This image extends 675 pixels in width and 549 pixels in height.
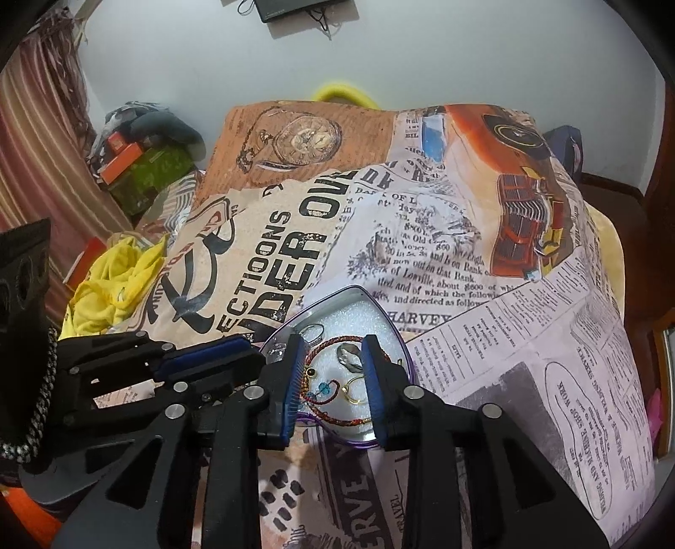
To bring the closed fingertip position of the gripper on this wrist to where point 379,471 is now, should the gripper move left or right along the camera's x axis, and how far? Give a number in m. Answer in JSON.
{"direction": "right", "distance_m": 0.028}

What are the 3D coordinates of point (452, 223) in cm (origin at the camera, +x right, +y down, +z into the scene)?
(11.8, -5.4, 22.7)

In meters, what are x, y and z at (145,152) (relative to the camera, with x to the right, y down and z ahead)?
(-1.058, -0.731, 1.088)

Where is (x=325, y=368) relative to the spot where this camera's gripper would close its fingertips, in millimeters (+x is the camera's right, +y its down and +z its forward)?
(-4, 19, 25)

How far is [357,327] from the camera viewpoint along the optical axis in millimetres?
166

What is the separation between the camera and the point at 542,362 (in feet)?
0.396

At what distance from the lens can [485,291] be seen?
18.0 cm

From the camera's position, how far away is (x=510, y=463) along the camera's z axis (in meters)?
0.044

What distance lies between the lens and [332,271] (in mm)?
212

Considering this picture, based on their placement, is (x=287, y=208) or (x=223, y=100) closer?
(x=287, y=208)

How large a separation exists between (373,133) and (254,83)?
1.043 m

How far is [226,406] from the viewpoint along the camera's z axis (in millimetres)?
70

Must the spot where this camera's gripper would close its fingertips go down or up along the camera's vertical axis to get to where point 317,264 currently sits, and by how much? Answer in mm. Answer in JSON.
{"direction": "up", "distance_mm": 49}

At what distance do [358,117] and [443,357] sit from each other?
1.918ft

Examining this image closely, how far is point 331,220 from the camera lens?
9.72 inches

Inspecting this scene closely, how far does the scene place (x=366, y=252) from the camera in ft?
0.698

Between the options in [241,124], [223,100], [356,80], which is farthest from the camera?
[223,100]

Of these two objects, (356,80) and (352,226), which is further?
(356,80)

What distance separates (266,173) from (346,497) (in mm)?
447

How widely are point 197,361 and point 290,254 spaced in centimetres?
14.0

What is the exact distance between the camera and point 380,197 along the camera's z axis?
0.247 m

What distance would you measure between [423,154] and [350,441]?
46.0 cm

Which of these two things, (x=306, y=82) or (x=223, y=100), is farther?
(x=223, y=100)

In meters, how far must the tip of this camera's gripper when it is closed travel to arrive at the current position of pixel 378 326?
0.040

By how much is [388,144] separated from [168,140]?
1469 millimetres

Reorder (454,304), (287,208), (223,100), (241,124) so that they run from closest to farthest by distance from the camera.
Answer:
1. (454,304)
2. (287,208)
3. (241,124)
4. (223,100)

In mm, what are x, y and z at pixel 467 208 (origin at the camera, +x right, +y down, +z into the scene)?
(145, -74, 240)
